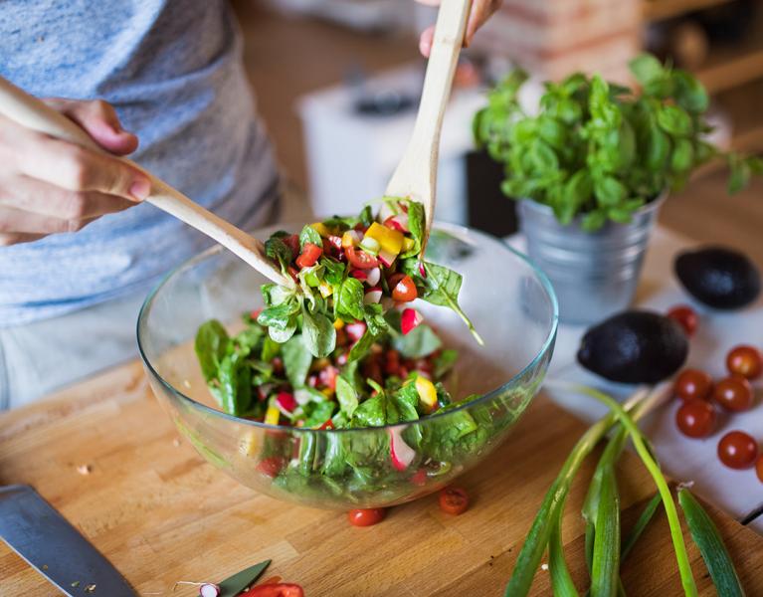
Looking at this photo, what's the depth of the glass salad bowl at x=358, y=451?
Its depth is about 745 millimetres.
Looking at this photo, what's the depth of the whole avocado at x=635, y=347?
Its depth is about 900 millimetres.
Looking at this photo, what's the depth of the metal bucket planter at x=588, y=260?
Its depth is about 979 millimetres.
